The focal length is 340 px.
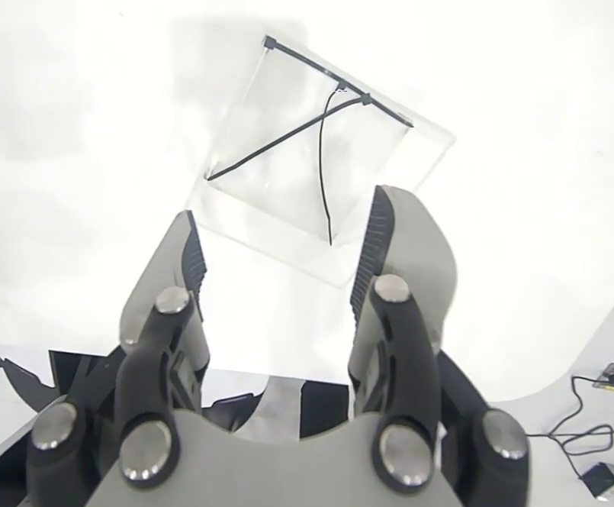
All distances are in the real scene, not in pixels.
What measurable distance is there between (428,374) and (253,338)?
0.669ft

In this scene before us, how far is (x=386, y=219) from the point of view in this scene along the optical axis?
104 mm

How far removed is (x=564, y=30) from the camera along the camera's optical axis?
163 millimetres

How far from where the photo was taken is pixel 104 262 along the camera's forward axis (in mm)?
220

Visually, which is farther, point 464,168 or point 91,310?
point 91,310

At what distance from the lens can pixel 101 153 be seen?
18.0 cm

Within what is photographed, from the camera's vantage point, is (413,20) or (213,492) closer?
(213,492)

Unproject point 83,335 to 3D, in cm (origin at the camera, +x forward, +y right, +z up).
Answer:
(25.3, -17.1, -6.1)

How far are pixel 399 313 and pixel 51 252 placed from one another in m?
0.232

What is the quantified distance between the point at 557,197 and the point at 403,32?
0.451ft

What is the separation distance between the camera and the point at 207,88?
165 mm

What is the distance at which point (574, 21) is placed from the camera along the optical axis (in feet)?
0.530

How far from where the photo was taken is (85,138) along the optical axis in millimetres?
175

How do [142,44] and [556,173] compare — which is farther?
[556,173]

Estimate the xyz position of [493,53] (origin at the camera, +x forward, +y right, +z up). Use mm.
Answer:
(167, 93, 101)

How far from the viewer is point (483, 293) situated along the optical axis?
252mm

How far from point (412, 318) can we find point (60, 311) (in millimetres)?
258
